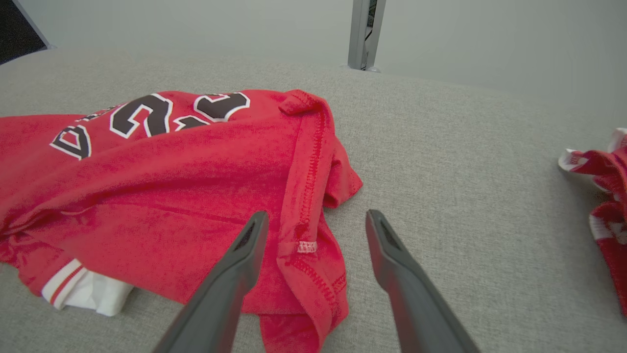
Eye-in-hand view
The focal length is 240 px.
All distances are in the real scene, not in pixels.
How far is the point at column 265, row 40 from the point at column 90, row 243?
0.618 m
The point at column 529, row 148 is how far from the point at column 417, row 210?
0.153 m
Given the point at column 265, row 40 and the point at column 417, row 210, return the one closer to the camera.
the point at column 417, row 210
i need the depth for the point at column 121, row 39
0.674 m
